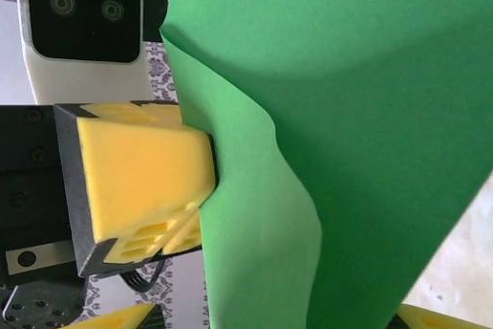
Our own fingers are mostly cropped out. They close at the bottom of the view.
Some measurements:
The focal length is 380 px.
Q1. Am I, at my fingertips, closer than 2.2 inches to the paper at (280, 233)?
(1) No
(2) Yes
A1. 2

